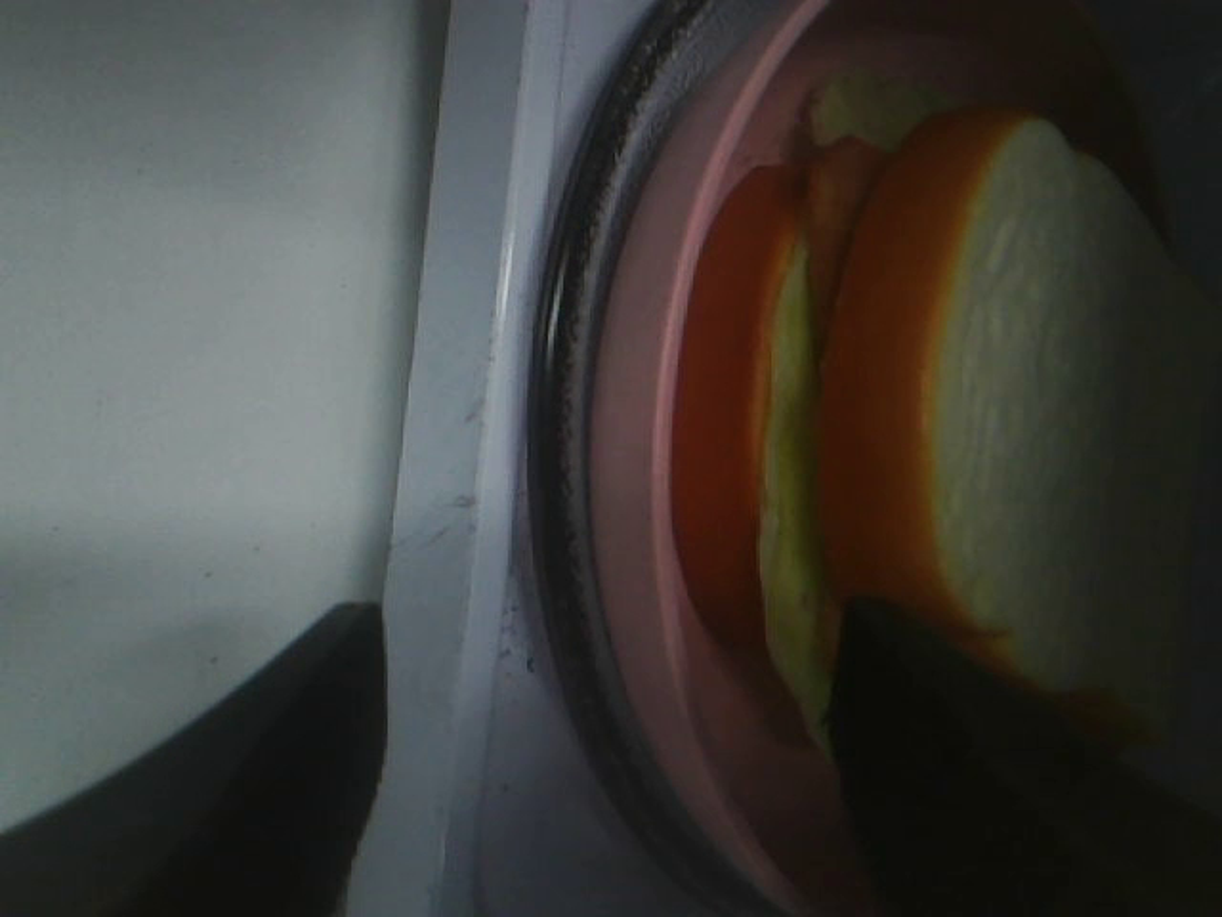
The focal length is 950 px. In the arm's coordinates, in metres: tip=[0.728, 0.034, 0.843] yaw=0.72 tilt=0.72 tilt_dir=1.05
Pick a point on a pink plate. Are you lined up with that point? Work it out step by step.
Pink plate: pixel (640, 480)
Spot straight below the gripper: (298, 524)
Offset right in the image ≈ 0.020 m
Offset up in the image ≈ 0.020 m
Image right, in the arm's axes = (cos(yaw), sin(yaw)) = (cos(0.72), sin(0.72)) = (0.752, 0.659)
Image up, in the arm's axes = (-sin(yaw), cos(yaw)) = (-0.659, 0.752)
Move = offset right · image right + offset up · image up = 0.020 · (0.752, 0.659) + 0.020 · (-0.659, 0.752) = (0.002, 0.028) m
Target = tip + move = (0.728, 0.034) + (0.002, 0.028) = (0.730, 0.062) m
Length of the move = √(0.002² + 0.028²) = 0.028 m
Lined up (within 0.02 m)? 0.028 ≥ 0.02, so no
